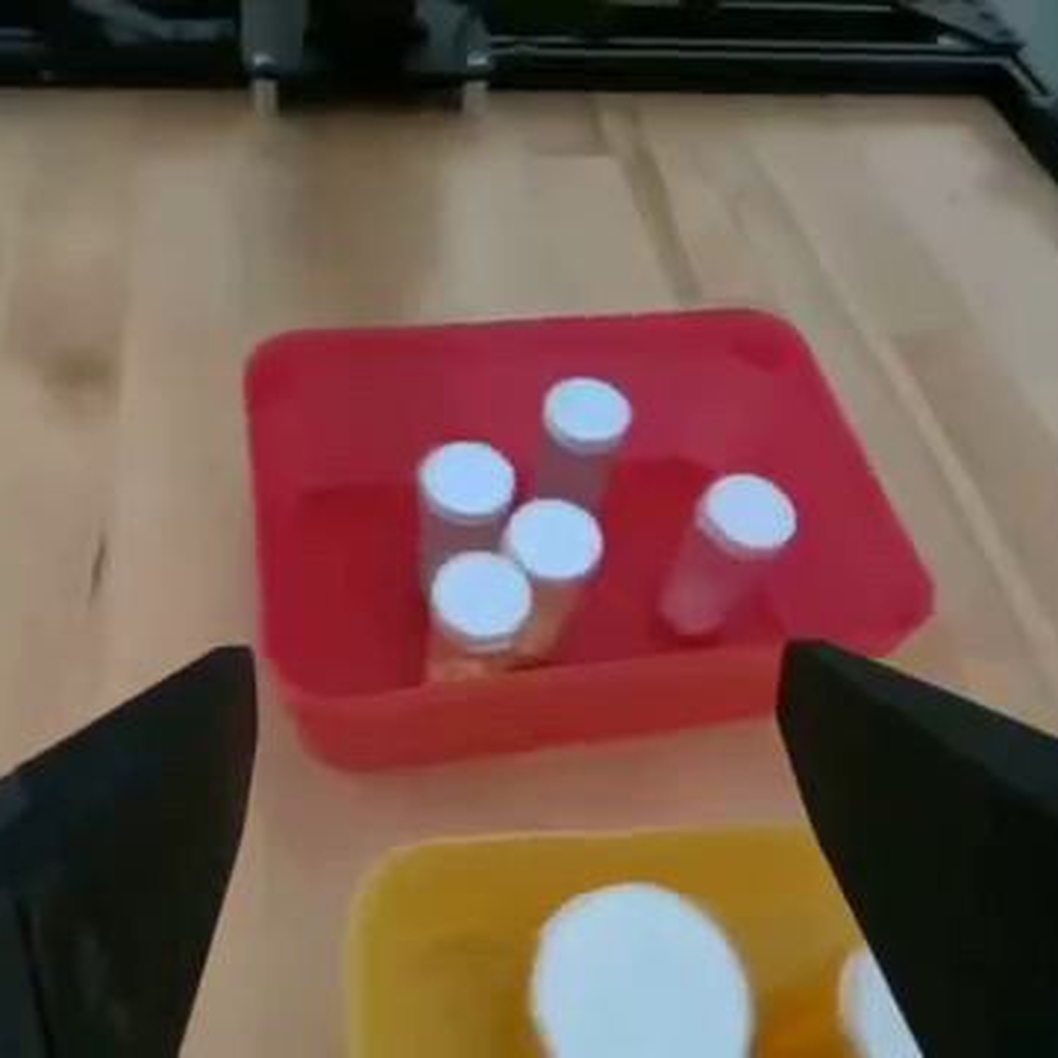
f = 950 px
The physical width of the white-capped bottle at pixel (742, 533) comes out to 2.4 centimetres.
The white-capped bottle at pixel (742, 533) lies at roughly 27.4 centimetres from the camera.
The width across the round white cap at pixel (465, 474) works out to 2.6 centimetres.
